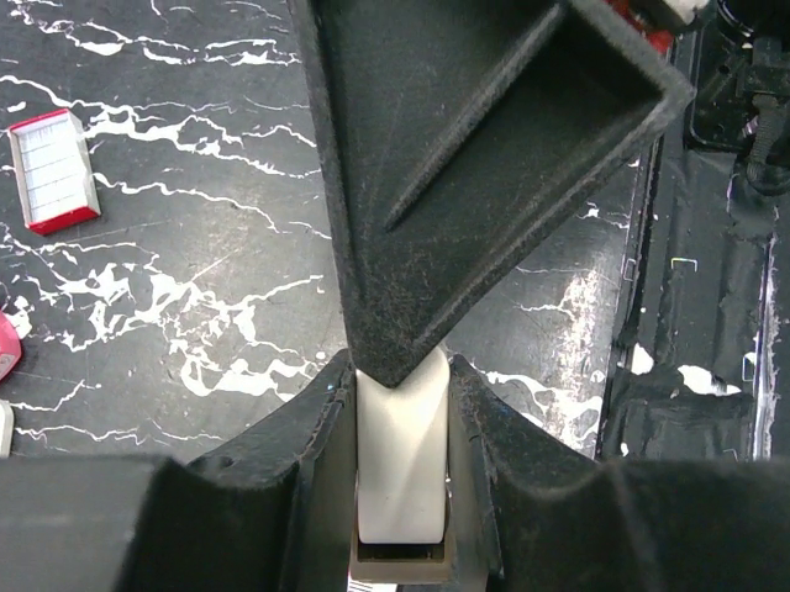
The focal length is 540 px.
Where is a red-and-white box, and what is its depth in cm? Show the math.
Pixel: (48, 144)
Opposite edges: (17, 179), (89, 164)
Size in pixels = √((89 - 17)² + (179 - 164)²) = 74 px
Actual size ≈ 4.3 cm
Depth = focal length × actual size / size in pixels = 540 × 4.3 / 74 = 31.4 cm
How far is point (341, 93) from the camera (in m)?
0.093
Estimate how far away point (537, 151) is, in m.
0.096
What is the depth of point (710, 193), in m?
0.296
